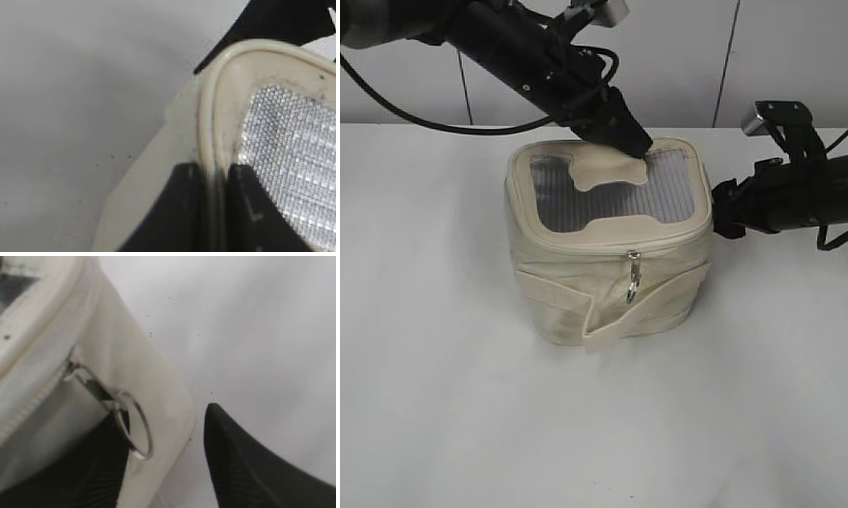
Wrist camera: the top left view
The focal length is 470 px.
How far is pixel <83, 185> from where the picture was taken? About 9.3 in
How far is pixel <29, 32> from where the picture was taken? About 9.6 in
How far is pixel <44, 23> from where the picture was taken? About 9.8 in
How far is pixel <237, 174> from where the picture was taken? About 4.4 in
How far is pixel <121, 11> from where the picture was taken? About 10.3 in
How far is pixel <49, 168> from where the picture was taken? About 9.2 in
